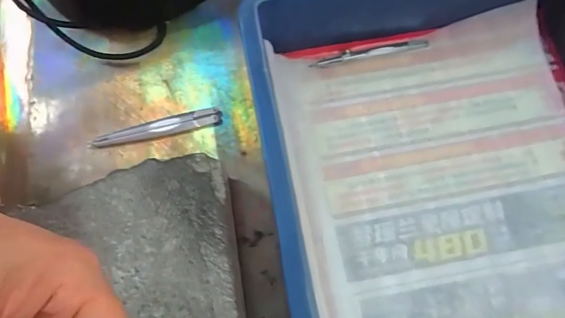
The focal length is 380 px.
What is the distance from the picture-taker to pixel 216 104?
33.3cm

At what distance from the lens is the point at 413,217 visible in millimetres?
298

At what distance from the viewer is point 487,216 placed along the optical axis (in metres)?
0.297

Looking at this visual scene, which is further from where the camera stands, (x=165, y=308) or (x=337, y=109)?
(x=337, y=109)

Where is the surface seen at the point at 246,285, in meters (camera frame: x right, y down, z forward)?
(-0.027, 0.096, 0.292)

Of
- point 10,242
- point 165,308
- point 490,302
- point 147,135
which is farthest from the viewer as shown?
point 147,135

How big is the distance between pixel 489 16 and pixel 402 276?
0.817 ft

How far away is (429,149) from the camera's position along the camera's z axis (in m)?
0.315

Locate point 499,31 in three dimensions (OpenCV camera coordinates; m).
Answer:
(0.197, -0.116, 0.349)

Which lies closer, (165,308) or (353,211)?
(165,308)

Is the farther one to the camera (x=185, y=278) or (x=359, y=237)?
(x=359, y=237)

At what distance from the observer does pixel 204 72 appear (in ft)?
1.127

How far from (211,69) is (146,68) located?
0.193ft

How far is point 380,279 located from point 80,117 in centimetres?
27.9

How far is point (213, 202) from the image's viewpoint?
0.250 metres

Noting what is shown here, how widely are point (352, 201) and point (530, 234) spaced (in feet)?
0.449

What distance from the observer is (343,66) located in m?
0.337

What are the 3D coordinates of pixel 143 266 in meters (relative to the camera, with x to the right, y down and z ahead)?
(-0.086, 0.066, 0.238)

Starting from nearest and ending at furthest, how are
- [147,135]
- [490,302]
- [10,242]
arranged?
[10,242] < [490,302] < [147,135]

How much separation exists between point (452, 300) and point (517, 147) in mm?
137

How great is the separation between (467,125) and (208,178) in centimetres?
21.8

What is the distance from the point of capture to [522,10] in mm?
350

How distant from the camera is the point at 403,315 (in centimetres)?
27.4
